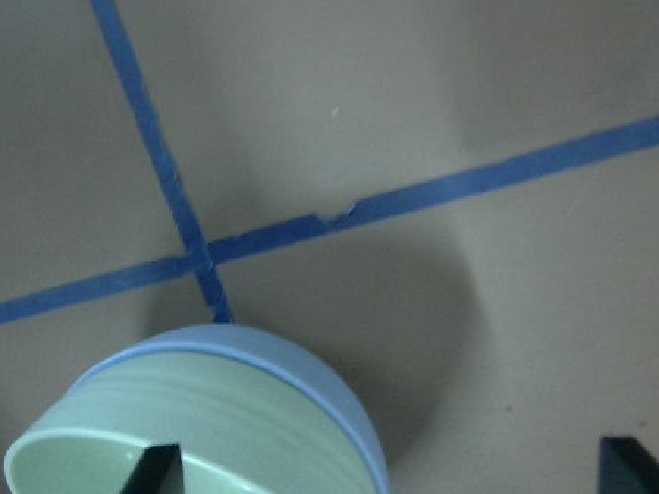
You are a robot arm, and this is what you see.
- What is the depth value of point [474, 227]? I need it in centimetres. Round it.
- 25cm
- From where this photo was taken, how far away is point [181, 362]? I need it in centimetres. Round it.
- 22cm
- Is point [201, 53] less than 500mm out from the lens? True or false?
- true
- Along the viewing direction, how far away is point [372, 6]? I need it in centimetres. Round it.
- 23cm
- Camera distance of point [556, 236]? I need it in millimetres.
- 247mm
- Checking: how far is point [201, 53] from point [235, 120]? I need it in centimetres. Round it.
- 3cm
